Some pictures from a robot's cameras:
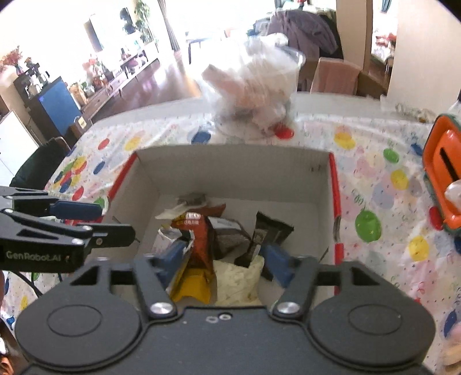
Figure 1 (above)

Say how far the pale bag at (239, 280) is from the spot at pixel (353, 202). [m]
0.216 metres.
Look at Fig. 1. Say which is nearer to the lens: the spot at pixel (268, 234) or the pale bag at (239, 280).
The pale bag at (239, 280).
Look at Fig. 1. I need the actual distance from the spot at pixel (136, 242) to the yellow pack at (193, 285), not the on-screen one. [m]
0.129 metres.
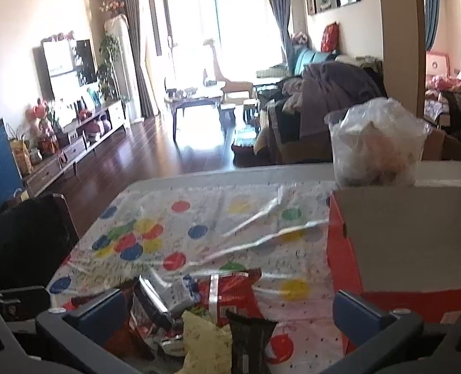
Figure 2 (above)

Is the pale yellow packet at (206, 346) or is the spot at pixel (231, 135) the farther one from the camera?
The spot at pixel (231, 135).
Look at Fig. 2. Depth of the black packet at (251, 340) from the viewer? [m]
0.296 metres.
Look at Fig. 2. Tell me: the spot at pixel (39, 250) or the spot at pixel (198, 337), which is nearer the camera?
The spot at pixel (198, 337).
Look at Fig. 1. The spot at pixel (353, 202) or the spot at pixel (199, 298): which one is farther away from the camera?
The spot at pixel (353, 202).
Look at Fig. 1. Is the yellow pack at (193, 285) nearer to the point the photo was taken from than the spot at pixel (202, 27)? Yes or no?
Yes.
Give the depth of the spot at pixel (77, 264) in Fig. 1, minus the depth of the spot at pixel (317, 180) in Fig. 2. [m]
-0.618 metres.
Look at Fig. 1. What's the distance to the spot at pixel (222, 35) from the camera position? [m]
2.668 metres.
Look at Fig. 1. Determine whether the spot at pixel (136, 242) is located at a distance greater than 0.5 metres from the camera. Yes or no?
No.
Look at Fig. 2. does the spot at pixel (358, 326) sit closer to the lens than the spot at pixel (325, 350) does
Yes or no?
Yes.
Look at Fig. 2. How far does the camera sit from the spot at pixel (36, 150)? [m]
2.568 metres.
